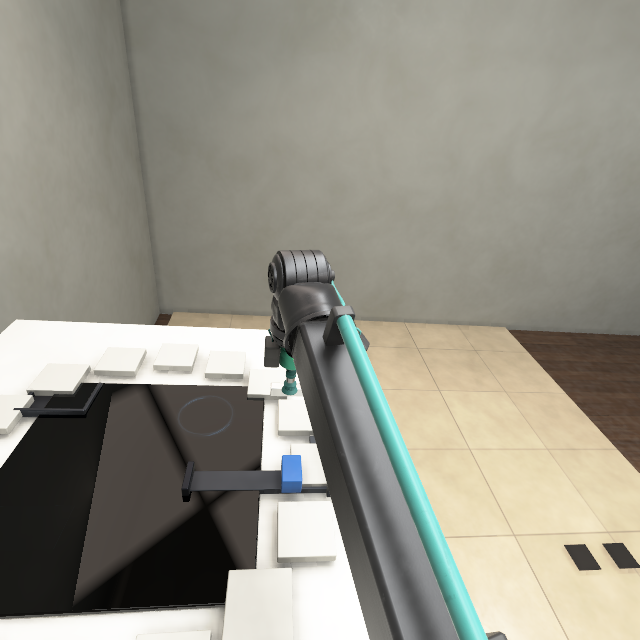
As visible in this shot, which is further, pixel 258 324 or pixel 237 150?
pixel 258 324

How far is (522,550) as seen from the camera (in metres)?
1.569

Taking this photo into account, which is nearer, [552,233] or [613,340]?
[552,233]

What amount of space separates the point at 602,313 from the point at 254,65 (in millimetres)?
3226

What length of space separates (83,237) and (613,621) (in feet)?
8.336

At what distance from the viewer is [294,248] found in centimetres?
264.8

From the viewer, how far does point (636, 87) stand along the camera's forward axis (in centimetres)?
230.3

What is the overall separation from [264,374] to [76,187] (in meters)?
1.266

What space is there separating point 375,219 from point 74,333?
6.623 ft

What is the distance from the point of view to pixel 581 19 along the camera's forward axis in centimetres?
209.8

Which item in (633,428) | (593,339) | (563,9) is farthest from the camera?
(593,339)

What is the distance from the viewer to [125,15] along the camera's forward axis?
6.294 feet

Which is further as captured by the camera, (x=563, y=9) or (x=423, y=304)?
(x=423, y=304)

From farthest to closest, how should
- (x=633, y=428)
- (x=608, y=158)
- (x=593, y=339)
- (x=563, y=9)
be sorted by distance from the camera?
(x=593, y=339) → (x=608, y=158) → (x=633, y=428) → (x=563, y=9)

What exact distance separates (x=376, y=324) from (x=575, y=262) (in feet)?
5.184

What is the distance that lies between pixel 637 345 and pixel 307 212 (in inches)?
117.03

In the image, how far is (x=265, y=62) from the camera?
2.073 metres

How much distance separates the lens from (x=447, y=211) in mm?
2606

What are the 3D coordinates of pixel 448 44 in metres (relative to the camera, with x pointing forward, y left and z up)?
(2.104, -0.709, 1.519)

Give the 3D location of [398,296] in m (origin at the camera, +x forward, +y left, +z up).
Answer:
(2.927, -0.602, 0.180)

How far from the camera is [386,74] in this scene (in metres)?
2.152

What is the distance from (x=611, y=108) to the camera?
2353 mm

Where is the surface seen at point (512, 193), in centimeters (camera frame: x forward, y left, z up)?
(258.0, -130.2, 85.5)
